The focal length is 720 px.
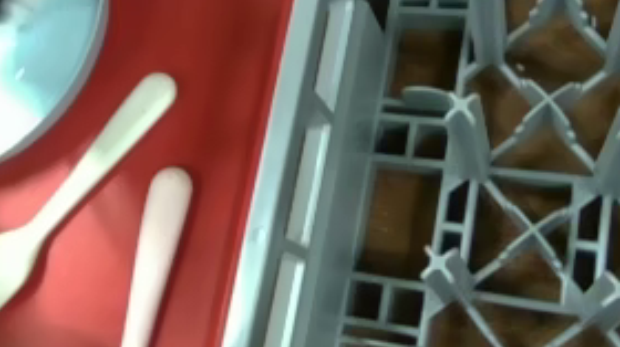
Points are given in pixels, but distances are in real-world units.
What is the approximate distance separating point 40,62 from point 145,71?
64 millimetres

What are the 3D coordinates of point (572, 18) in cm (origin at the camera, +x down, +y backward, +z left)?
(-6.7, -30.7, -11.3)

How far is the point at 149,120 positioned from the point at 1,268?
0.104 m

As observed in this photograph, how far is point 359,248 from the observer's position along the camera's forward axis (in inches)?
12.21

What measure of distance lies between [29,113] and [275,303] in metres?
0.202

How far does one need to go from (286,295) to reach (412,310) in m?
0.066

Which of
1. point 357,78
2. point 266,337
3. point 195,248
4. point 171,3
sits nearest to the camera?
point 266,337

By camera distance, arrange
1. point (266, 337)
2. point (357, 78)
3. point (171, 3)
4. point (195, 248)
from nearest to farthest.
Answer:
point (266, 337)
point (357, 78)
point (195, 248)
point (171, 3)

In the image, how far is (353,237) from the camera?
303mm

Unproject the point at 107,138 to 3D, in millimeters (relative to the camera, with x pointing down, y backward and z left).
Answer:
(-18, -362, 102)

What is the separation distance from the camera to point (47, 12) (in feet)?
1.315

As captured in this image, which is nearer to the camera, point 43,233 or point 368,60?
point 368,60

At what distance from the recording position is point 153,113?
0.357m

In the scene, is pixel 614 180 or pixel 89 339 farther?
pixel 89 339

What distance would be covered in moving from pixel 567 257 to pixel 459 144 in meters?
0.066

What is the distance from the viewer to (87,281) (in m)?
0.350

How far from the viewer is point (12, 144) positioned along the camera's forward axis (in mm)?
367

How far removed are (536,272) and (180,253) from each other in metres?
0.160

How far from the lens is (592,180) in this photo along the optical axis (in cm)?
28.4

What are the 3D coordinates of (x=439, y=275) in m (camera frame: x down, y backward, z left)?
(0.033, -0.237, -0.043)

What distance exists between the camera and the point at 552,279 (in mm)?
285

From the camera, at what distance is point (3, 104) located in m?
0.390

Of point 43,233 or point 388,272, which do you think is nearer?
point 388,272
